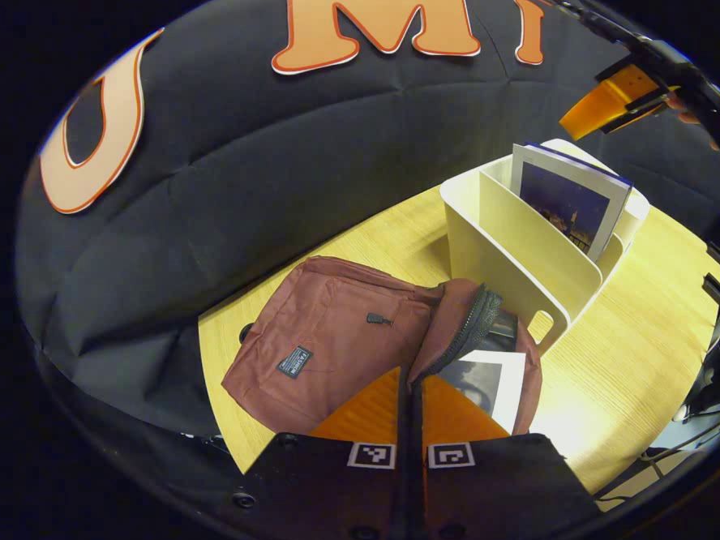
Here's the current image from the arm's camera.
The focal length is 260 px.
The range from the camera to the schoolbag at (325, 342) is 348mm.
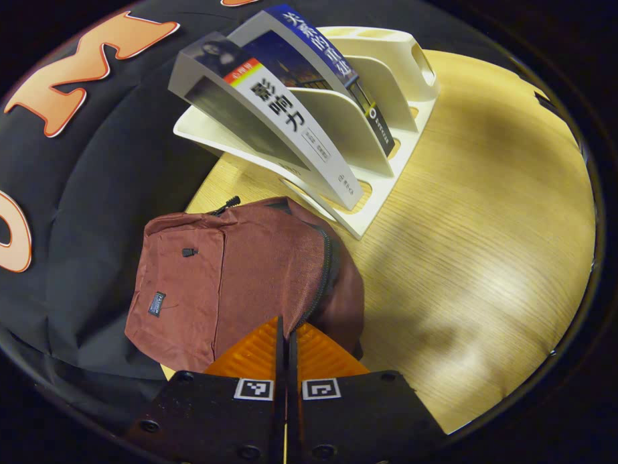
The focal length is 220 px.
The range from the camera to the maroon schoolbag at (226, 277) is 252mm.
